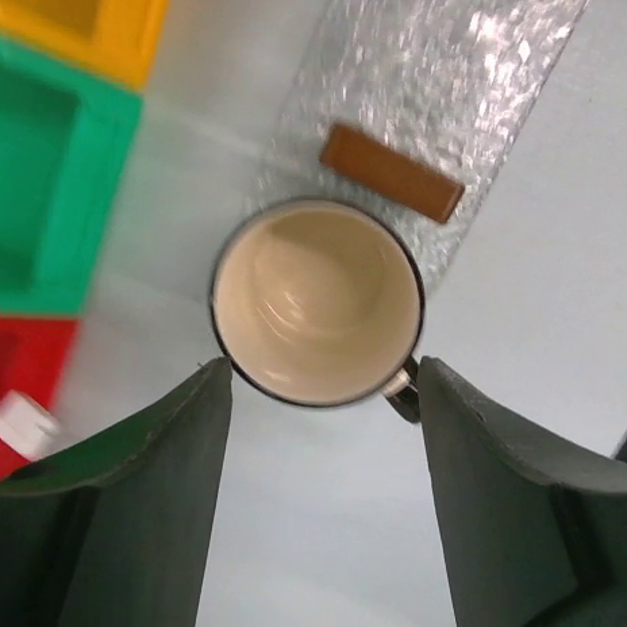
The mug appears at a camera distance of 27.3 cm.
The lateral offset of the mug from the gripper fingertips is 0.4 cm left.
